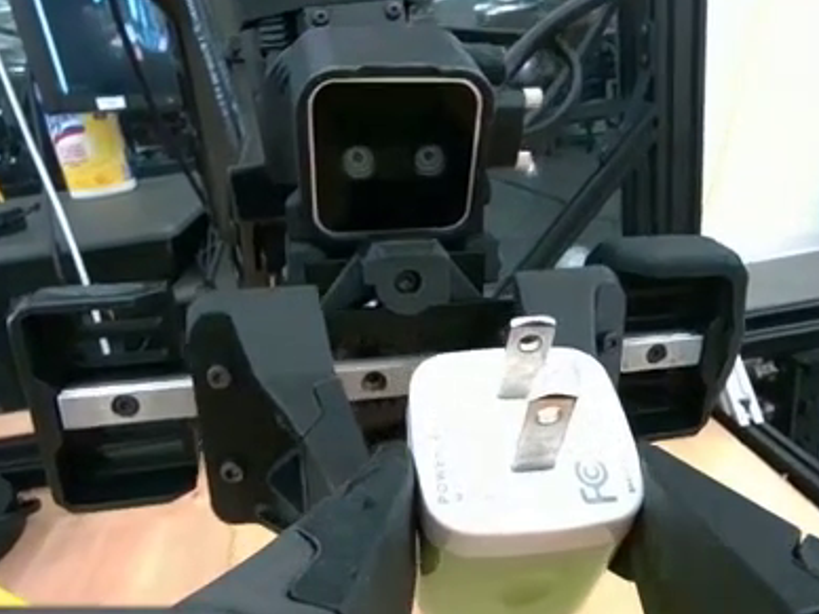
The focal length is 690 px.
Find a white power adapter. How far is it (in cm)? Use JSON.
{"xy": [524, 450], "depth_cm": 9.4}
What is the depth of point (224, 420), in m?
0.157
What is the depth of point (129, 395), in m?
0.166
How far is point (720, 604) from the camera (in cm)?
7.2
